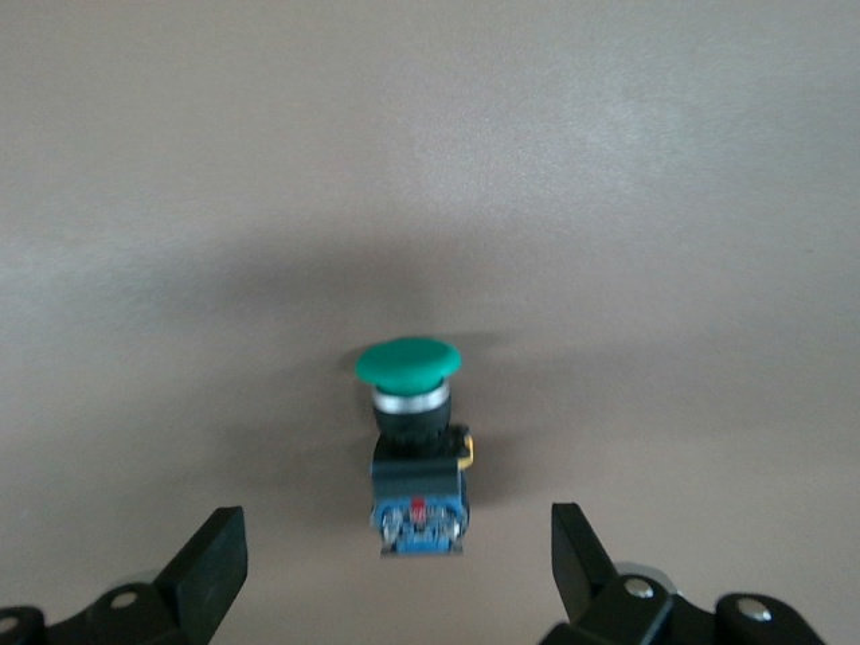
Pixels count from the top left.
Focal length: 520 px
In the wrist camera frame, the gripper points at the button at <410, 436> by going up.
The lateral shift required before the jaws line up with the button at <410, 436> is 0.3 centimeters to the right.
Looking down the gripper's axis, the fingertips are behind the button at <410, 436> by 2.9 centimeters.
